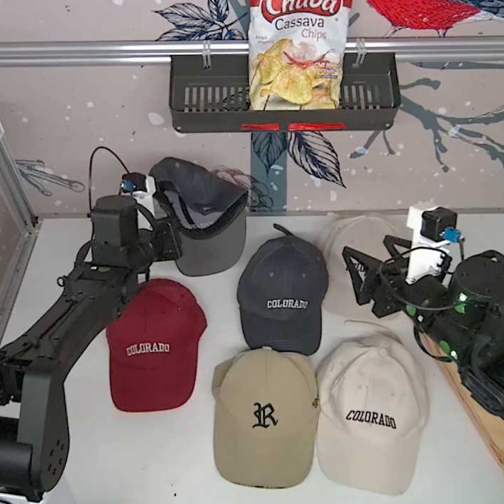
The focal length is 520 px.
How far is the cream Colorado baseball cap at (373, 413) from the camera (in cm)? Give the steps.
Real size ≈ 17.9 cm
Endpoints: (319, 413), (427, 413)
Apparent size = 427 - 319 = 108 px
Distance from the camera = focal length * real size / apparent size = 520 * 17.9 / 108 = 86.2 cm
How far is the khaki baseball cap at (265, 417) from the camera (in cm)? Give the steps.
Real size ≈ 17.8 cm
Endpoints: (213, 417), (317, 417)
Apparent size = 317 - 213 = 104 px
Distance from the camera = focal length * real size / apparent size = 520 * 17.8 / 104 = 89.0 cm
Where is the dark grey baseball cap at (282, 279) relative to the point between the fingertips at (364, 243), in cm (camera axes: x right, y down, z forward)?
-9.7, 6.1, 25.0
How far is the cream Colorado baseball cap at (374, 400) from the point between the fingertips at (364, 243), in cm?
30.5
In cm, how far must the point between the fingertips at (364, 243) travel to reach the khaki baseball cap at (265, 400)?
32.0
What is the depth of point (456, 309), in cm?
54.2
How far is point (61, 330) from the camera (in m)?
0.558
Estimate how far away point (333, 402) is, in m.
0.887
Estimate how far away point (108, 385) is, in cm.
94.9
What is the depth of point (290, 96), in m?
0.885
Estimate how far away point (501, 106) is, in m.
1.101
